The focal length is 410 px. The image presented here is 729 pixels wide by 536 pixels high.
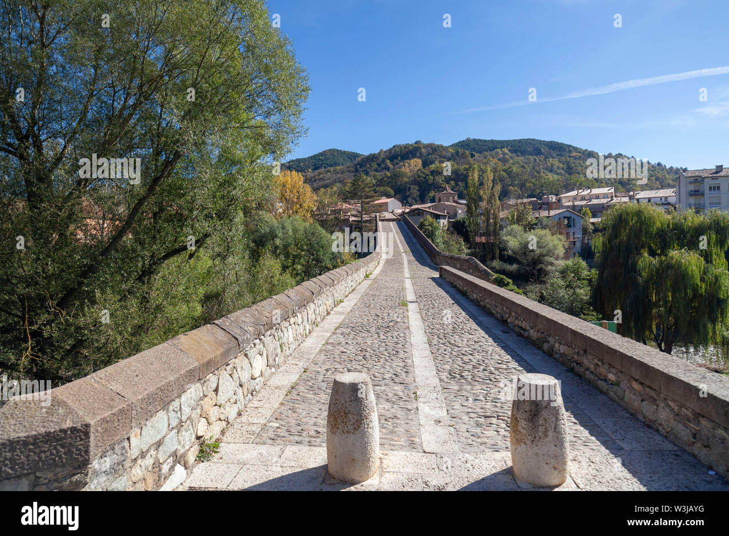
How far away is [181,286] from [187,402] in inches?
214

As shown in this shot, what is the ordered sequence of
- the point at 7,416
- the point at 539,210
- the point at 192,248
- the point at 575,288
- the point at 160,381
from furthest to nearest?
the point at 539,210
the point at 575,288
the point at 192,248
the point at 160,381
the point at 7,416

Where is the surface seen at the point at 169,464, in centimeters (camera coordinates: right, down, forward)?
(-136, 138, 284)

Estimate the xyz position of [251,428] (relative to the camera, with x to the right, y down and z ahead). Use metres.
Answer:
(-1.08, 1.53, 3.89)

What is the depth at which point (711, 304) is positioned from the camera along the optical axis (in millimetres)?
15631

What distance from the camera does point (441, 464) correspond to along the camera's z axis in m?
3.18

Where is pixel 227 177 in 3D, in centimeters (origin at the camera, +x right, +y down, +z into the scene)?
(-309, -205, 920)

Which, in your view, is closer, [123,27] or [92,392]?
[92,392]

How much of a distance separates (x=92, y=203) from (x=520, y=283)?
32442 millimetres

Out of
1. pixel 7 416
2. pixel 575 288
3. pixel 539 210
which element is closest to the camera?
pixel 7 416

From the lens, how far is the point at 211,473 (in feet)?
10.1

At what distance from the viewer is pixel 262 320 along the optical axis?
506 cm

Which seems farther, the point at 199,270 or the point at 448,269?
the point at 448,269

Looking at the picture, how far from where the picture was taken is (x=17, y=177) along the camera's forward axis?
22.5 feet

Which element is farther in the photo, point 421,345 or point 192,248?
point 192,248

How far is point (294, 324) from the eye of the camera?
679 centimetres

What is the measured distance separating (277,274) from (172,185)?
6.88m

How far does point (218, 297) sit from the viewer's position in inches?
384

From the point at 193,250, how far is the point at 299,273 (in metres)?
16.0

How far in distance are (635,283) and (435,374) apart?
15.8 metres

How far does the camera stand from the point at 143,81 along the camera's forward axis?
8025mm

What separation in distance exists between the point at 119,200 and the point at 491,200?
3674 centimetres

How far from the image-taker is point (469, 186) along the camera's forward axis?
4096cm
